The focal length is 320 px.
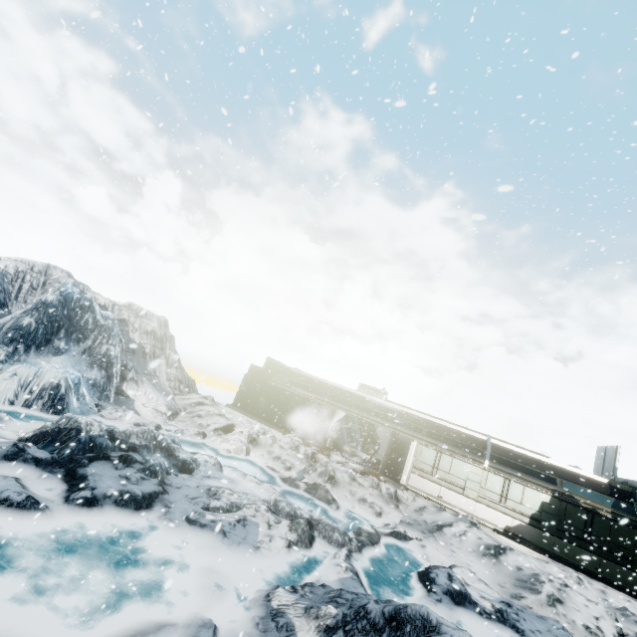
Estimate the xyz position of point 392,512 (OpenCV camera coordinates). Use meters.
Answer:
(3.62, 9.45, 15.55)

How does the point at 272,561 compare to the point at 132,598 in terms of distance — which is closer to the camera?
the point at 132,598

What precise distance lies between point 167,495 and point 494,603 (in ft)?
34.8

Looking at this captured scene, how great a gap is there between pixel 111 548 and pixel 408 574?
9.21 m

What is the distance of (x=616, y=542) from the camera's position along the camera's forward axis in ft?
49.2

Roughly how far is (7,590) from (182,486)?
5.28m

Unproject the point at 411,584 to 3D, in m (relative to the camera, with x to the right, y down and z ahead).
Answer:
(2.95, 8.44, 10.09)

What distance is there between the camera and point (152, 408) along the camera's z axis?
17.7 m

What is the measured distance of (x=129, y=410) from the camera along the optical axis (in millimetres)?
16594

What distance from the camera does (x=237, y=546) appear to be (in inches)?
324

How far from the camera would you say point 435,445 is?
19.6 m

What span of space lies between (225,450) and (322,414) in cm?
837

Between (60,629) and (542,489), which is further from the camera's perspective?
(542,489)

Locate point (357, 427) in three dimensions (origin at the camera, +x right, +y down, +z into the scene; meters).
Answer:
(3.68, 10.21, 29.83)

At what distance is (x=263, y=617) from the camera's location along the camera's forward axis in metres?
6.14

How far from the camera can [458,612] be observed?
9.25 m

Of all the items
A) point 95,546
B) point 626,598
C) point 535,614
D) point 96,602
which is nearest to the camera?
point 96,602

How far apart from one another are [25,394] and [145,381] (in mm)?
8141

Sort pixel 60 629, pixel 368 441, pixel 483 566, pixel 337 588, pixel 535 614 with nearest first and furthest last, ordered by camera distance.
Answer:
pixel 60 629 → pixel 337 588 → pixel 535 614 → pixel 483 566 → pixel 368 441

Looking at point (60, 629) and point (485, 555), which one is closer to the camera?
point (60, 629)

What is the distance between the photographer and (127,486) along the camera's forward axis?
8.59 metres

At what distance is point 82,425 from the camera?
9.76m

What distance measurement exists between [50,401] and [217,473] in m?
7.11
